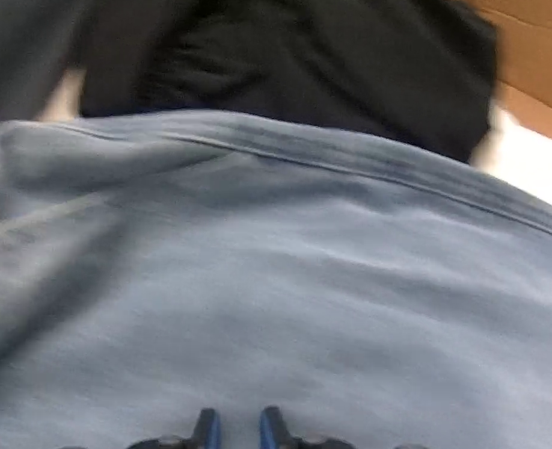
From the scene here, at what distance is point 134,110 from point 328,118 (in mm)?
96

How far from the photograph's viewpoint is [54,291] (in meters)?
0.145

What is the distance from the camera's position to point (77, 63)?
217 millimetres

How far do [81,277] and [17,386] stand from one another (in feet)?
0.158

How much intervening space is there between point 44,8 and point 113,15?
4.3cm

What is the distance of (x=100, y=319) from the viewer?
0.152 m

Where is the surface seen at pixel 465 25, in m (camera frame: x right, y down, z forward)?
(0.116, -0.126, 0.237)

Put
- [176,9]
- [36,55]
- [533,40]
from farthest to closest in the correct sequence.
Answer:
1. [533,40]
2. [176,9]
3. [36,55]

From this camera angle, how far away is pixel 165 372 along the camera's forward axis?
5.84 inches

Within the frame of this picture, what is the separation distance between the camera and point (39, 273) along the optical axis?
0.465 feet

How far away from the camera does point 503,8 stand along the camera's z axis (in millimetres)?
393

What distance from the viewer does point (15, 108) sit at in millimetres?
195

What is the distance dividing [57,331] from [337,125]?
0.160 m

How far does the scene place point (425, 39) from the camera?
0.779 feet

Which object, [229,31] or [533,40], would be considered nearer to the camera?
[229,31]

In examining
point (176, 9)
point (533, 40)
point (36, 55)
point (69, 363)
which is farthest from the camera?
point (533, 40)

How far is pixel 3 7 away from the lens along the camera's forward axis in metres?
0.168

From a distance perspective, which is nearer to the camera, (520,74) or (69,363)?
(69,363)

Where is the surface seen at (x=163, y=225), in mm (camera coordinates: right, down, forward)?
(-45, 0, 174)

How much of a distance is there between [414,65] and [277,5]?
85 mm

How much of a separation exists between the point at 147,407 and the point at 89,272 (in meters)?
0.055

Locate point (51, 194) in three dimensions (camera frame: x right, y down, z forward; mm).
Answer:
(-86, -14, 157)

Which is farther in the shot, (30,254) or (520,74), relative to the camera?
(520,74)
